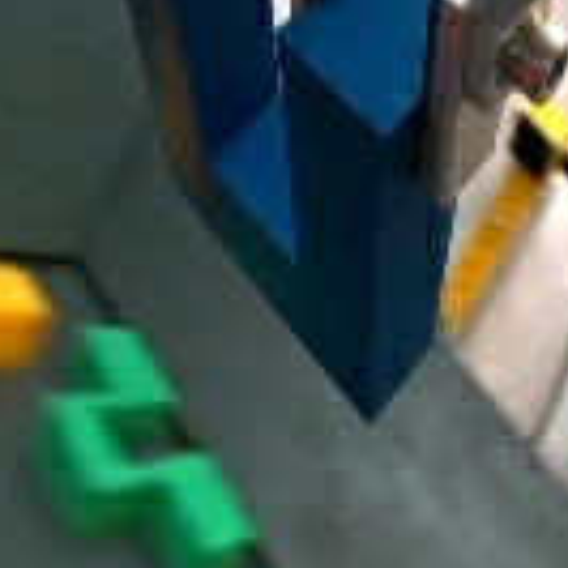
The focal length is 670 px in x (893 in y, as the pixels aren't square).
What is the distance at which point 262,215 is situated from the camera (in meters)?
0.196

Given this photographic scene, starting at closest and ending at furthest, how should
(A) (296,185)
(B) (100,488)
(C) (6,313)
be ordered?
(A) (296,185), (B) (100,488), (C) (6,313)

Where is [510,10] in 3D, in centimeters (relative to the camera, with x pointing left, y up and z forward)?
(-3.6, 3.3, 10.2)

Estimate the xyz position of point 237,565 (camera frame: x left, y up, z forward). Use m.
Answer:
(0.032, -0.148, 0.482)

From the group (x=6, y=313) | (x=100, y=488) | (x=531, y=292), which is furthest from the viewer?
(x=531, y=292)

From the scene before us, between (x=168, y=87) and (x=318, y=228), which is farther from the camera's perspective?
(x=168, y=87)

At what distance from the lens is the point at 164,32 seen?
0.590ft

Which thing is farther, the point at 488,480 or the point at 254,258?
the point at 488,480

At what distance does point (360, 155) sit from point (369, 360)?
54 mm

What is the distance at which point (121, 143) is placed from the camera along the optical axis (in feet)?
2.125

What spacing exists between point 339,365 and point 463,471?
35.6 cm

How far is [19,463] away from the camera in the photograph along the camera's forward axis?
428mm

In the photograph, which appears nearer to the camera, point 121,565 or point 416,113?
point 416,113

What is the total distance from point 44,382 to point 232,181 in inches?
13.06

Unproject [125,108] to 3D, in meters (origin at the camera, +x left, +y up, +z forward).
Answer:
(0.150, 0.127, 0.651)

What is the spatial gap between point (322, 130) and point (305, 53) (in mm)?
13

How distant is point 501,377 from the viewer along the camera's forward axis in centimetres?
60.4

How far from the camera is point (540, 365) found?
0.588 metres

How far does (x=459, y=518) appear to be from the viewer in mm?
496

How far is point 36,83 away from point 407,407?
36.6cm

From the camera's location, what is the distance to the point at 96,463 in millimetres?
419

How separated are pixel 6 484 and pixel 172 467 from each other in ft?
0.329

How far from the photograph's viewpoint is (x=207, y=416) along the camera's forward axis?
0.541 metres
